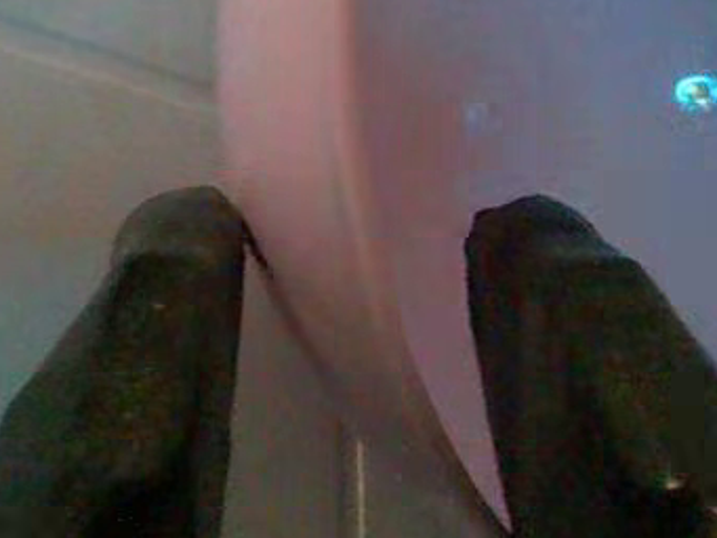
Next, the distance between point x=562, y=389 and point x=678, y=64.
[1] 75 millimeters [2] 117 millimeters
[2] 117 millimeters
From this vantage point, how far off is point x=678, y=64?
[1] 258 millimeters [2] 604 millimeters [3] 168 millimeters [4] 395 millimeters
[3] 168 millimeters
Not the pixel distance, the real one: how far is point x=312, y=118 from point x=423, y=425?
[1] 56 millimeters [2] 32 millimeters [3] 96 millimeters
[2] 32 millimeters
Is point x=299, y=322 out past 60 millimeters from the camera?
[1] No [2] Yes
[2] Yes
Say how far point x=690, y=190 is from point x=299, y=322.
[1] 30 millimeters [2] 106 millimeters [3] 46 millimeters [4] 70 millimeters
[2] 106 millimeters
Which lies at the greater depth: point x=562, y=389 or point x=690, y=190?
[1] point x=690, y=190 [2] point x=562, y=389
[1] point x=690, y=190
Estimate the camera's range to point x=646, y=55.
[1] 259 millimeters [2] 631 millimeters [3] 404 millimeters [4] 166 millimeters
[4] 166 millimeters
